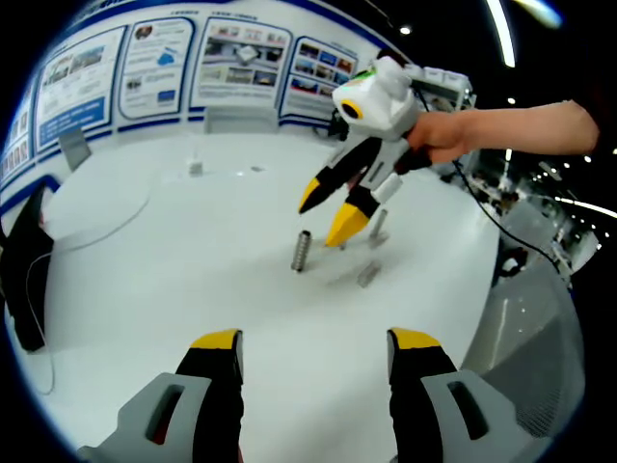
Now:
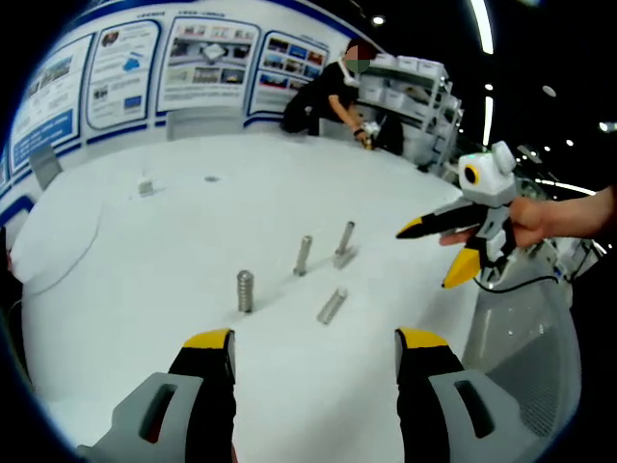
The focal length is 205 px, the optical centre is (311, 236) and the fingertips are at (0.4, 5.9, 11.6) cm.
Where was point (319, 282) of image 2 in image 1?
[357, 256]
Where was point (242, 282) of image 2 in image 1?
[302, 239]
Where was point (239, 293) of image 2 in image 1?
[297, 251]
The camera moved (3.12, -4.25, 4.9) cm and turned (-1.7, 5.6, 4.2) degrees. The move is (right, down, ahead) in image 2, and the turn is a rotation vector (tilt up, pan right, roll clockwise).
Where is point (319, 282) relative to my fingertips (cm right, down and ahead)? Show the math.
In image 1: (357, 256)
Lens distortion: small
Corrected for the turn = (357, 256) rotated by (1.7, -5.6, -4.2) degrees = (337, 247)
Shift in y = 247 − 282 = -35 px
Pixels from centre = 247 − 236 = 11 px
Depth = (focal length × move down − pixels from centre × move ahead) / shift = (205 × (-4.25) − 11 × 4.9) / (-35) = (-871.25 − 53.9) / (-35) = -925.15 / (-35) = 26.4 cm
Right of the camera = (x − centre x) × depth / focal length = (319 − 311) × 26.4 / 205 = 1.0 cm
Down from the camera = (y − centre y) × depth / focal length = (282 − 236) × 26.4 / 205 = 5.9 cm
Offset = (right, down, depth) − fingertips = (1.0, 5.9, 26.4) − (0.4, 5.9, 11.6) = (0.6, 0.0, 14.8) cm
If I closed now, would that point be between the fingertips? no
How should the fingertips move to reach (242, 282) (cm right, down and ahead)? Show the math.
In image 1: (302, 239)
Lens distortion: small
Corrected for the turn = (302, 239) rotated by (1.7, -5.6, -4.2) degrees = (282, 234)
Shift in y = 234 − 282 = -48 px
Pixels from centre = 234 − 236 = -2 px
Depth = (focal length × move down − pixels from centre × move ahead) / shift = (205 × (-4.25) − (-2) × 4.9) / (-48) = (-871.25 − (-9.8)) / (-48) = -861.45 / (-48) = 17.9 cm
Right of the camera ≈ -6.4 cm
Down from the camera ≈ 4.3 cm
Offset = (right, down, depth) − fingertips = (-6.4, 4.3, 17.9) − (0.4, 5.9, 11.6) = (-6.8, -1.6, 6.3) cm
If I closed now, would that point be between the fingertips? no
